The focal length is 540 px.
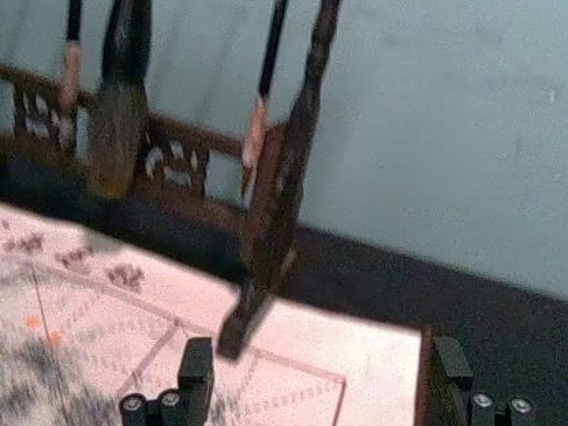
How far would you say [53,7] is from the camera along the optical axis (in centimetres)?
44.1

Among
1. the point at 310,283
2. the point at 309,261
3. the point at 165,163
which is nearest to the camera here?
the point at 165,163

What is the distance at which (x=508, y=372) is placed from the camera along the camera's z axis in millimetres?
332

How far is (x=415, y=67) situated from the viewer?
0.390 metres

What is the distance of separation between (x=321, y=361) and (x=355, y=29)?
23.6cm

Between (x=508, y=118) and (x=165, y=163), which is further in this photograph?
(x=508, y=118)

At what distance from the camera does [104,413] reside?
252mm

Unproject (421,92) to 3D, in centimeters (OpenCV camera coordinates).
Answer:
(10.3, -9.1, 39.6)

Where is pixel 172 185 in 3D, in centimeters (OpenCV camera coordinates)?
(-6.7, -1.7, 32.9)

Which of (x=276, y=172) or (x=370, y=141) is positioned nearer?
(x=276, y=172)

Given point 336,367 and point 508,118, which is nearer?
point 336,367

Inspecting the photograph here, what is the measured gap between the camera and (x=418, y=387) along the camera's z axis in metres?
0.303

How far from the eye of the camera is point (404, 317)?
1.185 ft

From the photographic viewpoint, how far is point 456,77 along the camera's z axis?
1.263ft

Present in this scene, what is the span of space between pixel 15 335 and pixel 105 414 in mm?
72

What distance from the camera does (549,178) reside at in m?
0.396

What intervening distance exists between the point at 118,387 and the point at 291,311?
0.117 metres

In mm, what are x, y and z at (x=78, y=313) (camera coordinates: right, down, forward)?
(-115, 56, 305)

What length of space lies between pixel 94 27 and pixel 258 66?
14.3 centimetres

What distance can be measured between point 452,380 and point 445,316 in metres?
0.235

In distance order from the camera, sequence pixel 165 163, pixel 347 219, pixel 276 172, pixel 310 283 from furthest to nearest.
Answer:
pixel 347 219
pixel 310 283
pixel 165 163
pixel 276 172

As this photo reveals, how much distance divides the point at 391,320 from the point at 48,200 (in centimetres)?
26.5

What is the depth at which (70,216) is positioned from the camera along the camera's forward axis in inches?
15.40
